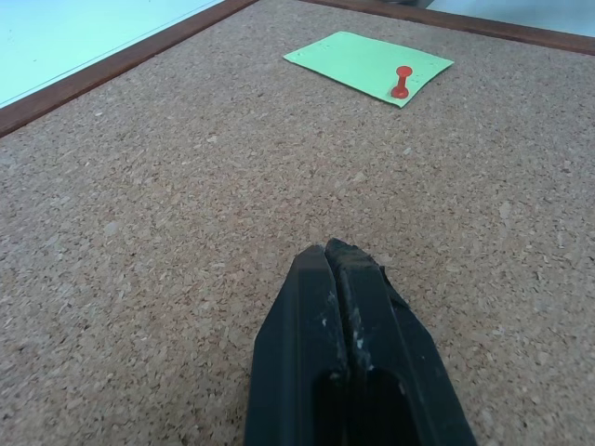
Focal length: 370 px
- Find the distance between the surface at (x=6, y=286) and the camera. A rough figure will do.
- That's 0.10 m.
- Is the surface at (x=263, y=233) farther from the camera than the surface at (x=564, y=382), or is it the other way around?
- The surface at (x=263, y=233) is farther.
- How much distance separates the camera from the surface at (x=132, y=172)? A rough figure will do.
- Its depth is about 0.13 m.
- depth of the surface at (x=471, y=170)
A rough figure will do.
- About 0.13 m from the camera.
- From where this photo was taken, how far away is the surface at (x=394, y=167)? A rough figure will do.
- Approximately 0.13 m.
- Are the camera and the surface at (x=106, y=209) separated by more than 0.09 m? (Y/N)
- Y
